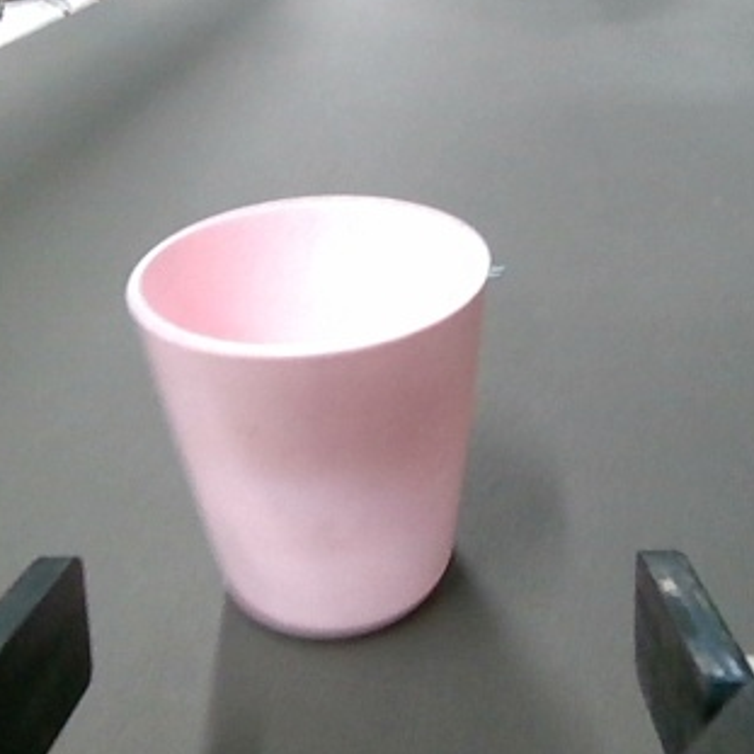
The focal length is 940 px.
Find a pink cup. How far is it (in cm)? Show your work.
Pixel: (309, 326)
Opposite edges: (271, 624), (316, 197)
Size in the image = sqrt((316 - 271)^2 + (624 - 197)^2) = 429 px
Real size: about 10.1 cm
Depth = focal length * real size / size in the image = 940 * 10.1 / 429 = 22.1 cm
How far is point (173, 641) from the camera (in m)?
0.212
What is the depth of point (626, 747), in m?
0.183
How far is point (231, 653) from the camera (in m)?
0.209
